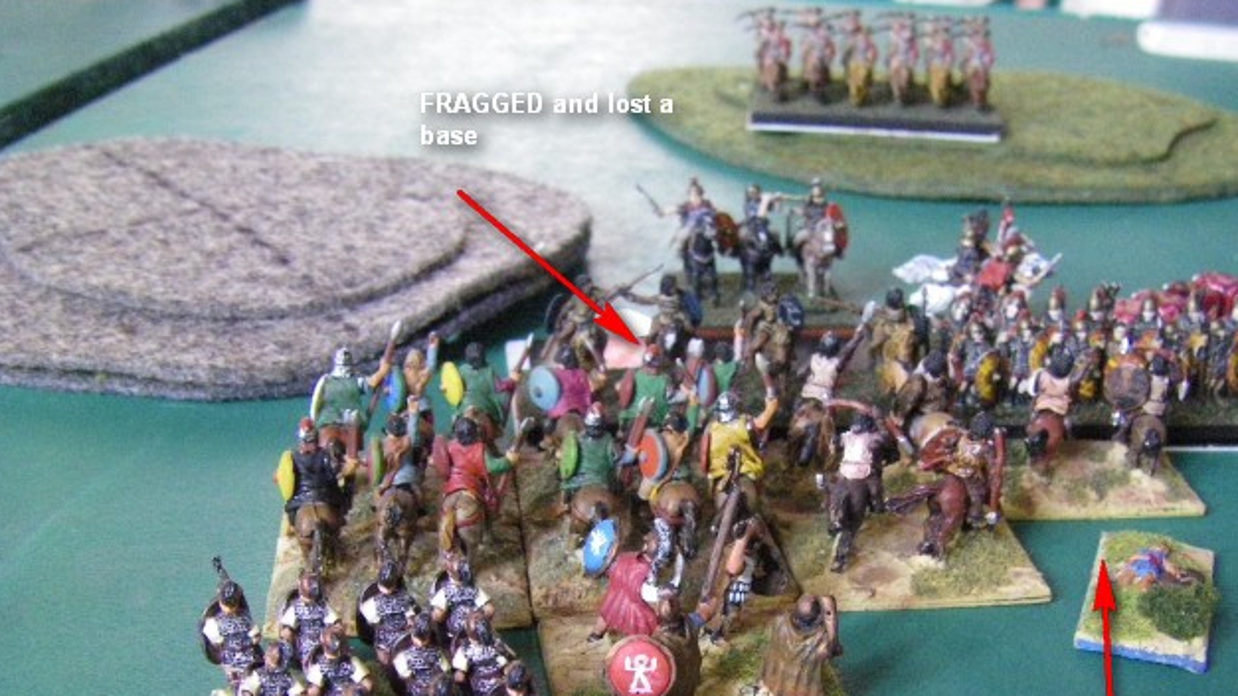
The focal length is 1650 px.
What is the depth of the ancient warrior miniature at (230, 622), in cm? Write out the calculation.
Endpoints: (212, 558), (252, 669)
Real size ≈ 1.6 cm
Size in pixels = √((252 − 212)² + (669 − 558)²) = 118 px
Distance from the camera = focal length × real size / size in pixels = 1650 × 1.6 / 118 = 22.4 cm
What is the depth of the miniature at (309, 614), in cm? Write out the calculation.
Endpoints: (308, 572), (299, 669)
Real size ≈ 1.4 cm
Size in pixels = √((308 − 299)² + (669 − 572)²) = 97 px
Distance from the camera = focal length × real size / size in pixels = 1650 × 1.4 / 97 = 23.8 cm
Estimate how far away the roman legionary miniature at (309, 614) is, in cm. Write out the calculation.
Endpoints: (308, 572), (299, 669)
Real size ≈ 1.4 cm
Size in pixels = √((308 − 299)² + (669 − 572)²) = 97 px
Distance from the camera = focal length × real size / size in pixels = 1650 × 1.4 / 97 = 23.8 cm
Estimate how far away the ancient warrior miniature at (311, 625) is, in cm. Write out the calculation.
Endpoints: (308, 572), (299, 669)
Real size ≈ 1.4 cm
Size in pixels = √((308 − 299)² + (669 − 572)²) = 97 px
Distance from the camera = focal length × real size / size in pixels = 1650 × 1.4 / 97 = 23.8 cm
